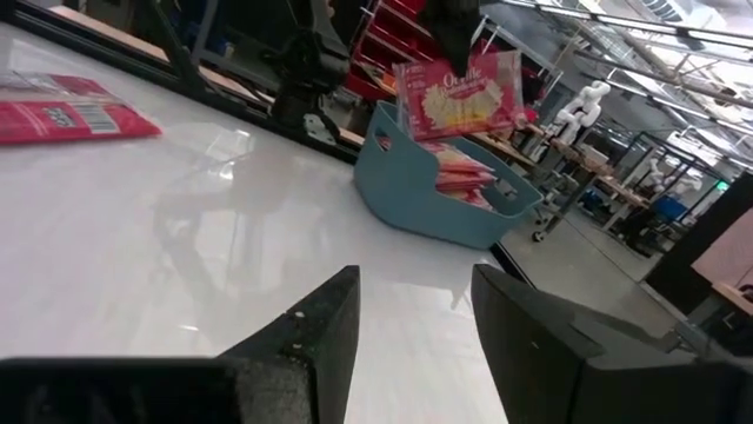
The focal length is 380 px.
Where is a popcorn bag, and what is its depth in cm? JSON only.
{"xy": [451, 106], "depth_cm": 51.8}
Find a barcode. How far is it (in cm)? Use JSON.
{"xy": [92, 113], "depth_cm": 35.4}
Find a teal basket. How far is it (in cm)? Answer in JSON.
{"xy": [395, 171], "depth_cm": 48.1}
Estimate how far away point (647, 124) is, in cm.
463.8
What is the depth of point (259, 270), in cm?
31.6
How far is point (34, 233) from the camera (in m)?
0.240
